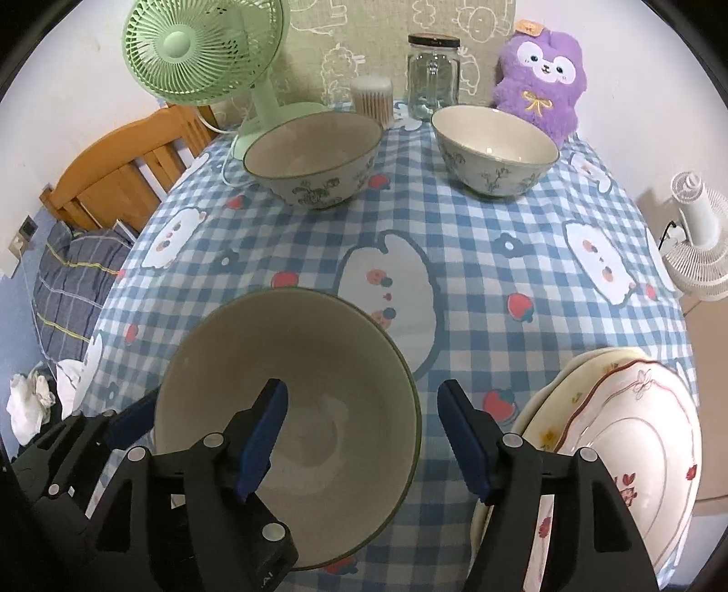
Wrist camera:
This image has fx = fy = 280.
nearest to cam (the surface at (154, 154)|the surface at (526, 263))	the surface at (526, 263)
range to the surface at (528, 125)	20.8 cm
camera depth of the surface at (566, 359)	16.5 cm
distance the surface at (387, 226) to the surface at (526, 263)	12.6 cm
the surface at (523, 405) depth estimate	15.6 cm
